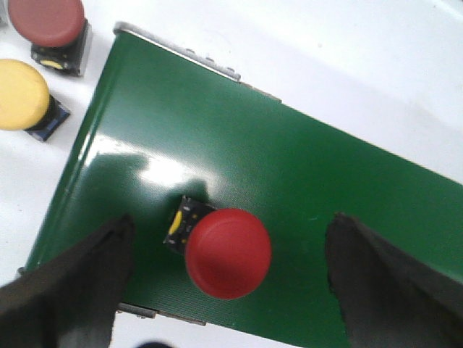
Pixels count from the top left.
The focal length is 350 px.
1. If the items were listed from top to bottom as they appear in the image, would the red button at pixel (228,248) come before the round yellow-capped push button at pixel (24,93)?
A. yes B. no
B. no
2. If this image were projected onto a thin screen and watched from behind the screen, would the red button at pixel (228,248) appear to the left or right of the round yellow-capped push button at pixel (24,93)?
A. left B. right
A. left
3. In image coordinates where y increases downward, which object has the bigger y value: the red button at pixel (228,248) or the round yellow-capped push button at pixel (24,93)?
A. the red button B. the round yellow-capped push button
A. the red button
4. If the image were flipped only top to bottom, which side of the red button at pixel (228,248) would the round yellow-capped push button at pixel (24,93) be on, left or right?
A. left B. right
A. left
